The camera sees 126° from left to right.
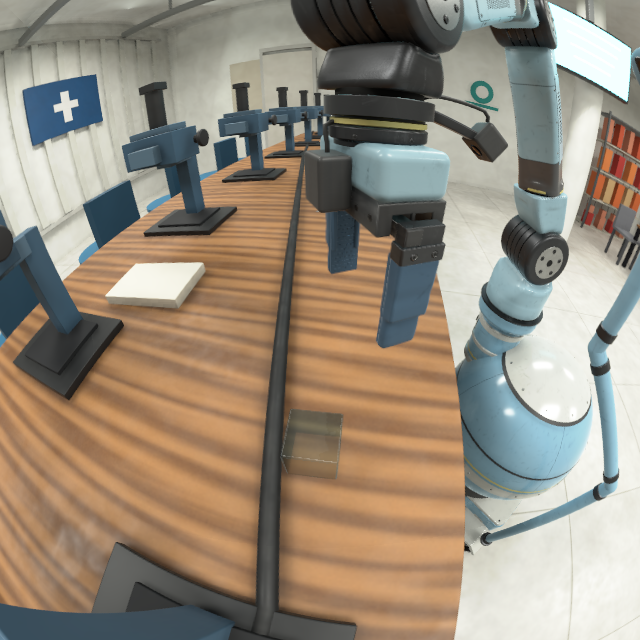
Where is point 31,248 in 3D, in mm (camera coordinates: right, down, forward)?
(-534, -132, 335)

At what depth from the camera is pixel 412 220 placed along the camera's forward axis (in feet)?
0.504

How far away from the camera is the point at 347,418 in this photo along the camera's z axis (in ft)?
1.204

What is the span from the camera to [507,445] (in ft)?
1.794

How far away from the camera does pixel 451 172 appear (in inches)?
177.85

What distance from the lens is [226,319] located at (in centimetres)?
51.8

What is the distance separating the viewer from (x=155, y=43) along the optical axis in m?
3.084

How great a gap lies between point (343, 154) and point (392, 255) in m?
0.067

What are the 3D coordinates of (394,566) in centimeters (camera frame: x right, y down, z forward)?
(7.9, 26.1, 22.1)

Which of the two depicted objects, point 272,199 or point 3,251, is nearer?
point 3,251

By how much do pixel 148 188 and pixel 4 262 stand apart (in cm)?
562.8

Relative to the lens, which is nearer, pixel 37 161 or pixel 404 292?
pixel 404 292

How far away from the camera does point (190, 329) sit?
1.638ft

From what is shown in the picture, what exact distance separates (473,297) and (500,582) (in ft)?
6.180

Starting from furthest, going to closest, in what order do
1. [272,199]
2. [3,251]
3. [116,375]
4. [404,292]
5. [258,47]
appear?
1. [258,47]
2. [272,199]
3. [116,375]
4. [3,251]
5. [404,292]

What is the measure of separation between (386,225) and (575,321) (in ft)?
8.755

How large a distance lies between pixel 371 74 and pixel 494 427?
2.382 feet

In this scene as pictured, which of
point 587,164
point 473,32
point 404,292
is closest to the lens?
point 404,292

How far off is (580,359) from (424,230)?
2.287 metres

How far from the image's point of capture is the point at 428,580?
203 millimetres

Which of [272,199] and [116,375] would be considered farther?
[272,199]

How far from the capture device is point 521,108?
32.3 cm

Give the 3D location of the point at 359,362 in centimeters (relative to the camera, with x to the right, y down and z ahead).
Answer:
(6.0, 6.5, 43.8)
